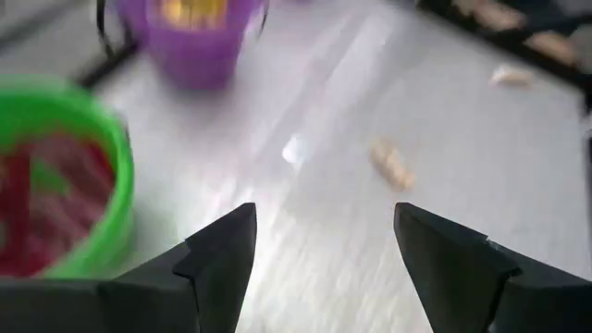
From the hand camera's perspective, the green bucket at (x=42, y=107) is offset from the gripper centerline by 2.1 cm up.
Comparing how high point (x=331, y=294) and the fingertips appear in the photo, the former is lower.
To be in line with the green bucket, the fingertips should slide 21.5 cm left.
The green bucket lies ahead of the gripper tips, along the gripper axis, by 14.2 cm.
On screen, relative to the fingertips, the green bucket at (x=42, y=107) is higher.
